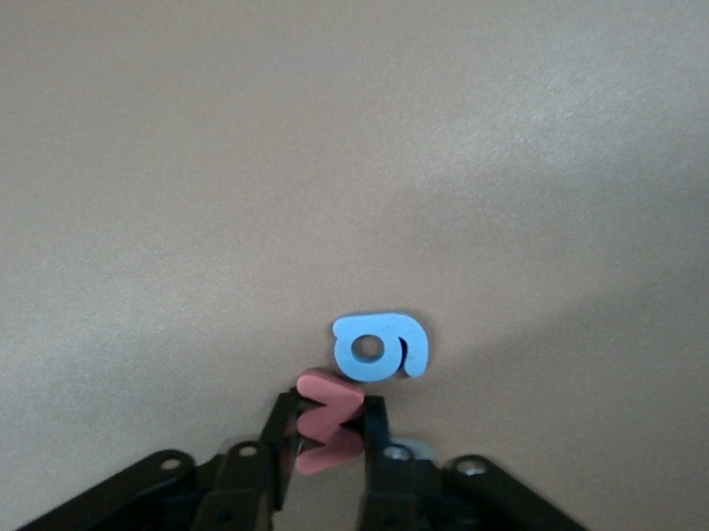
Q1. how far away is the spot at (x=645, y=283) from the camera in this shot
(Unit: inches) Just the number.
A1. 6.0

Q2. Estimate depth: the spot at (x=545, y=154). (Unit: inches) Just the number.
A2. 6.0

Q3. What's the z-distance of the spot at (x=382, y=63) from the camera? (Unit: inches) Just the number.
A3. 6.0

